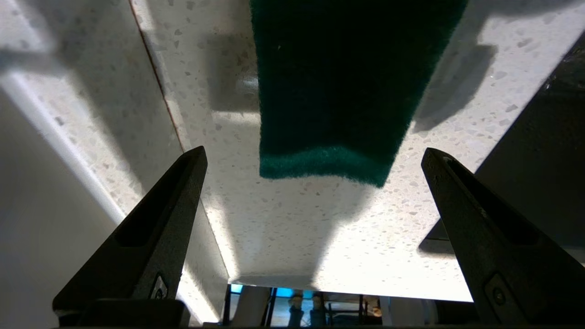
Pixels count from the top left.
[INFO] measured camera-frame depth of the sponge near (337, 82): 12 centimeters.
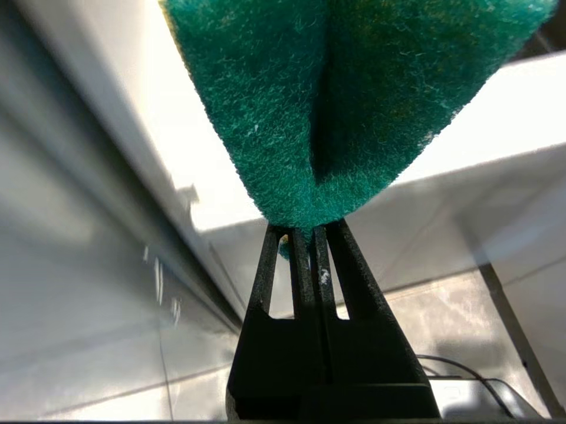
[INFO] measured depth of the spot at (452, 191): 52 centimeters.
